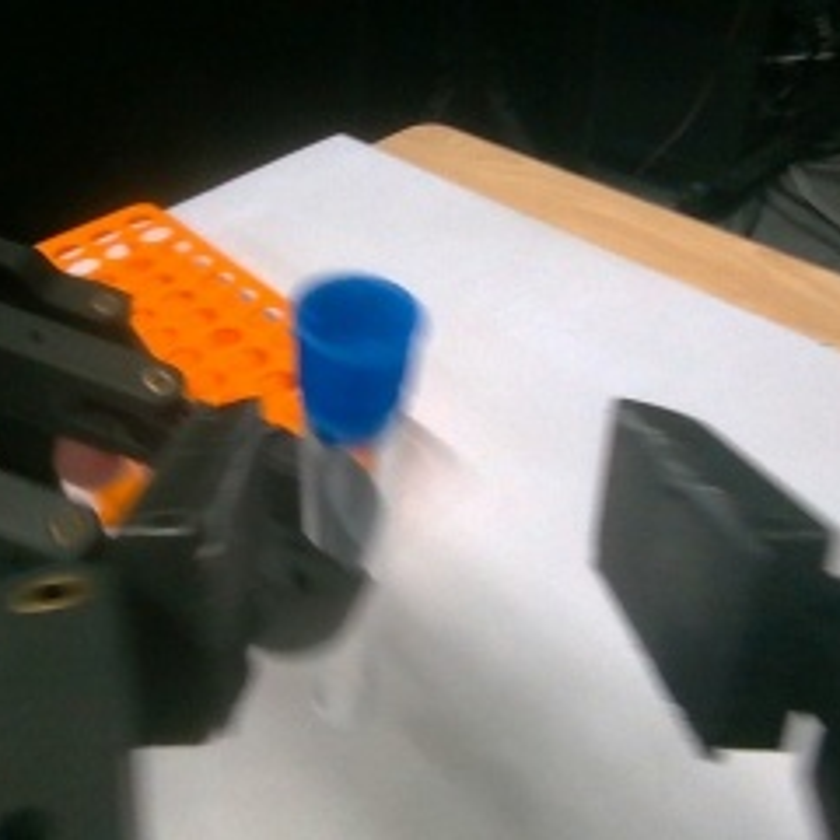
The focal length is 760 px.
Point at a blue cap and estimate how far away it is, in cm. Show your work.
Position in the image: (358, 316)
Edge pixels: (299, 358), (407, 358)
Apparent size = 407 - 299 = 108 px
Real size ~ 1.3 cm
Distance = focal length * real size / apparent size = 760 * 1.3 / 108 = 9.1 cm
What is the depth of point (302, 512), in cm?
13.4
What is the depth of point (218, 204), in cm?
55.4
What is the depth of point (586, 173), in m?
1.580
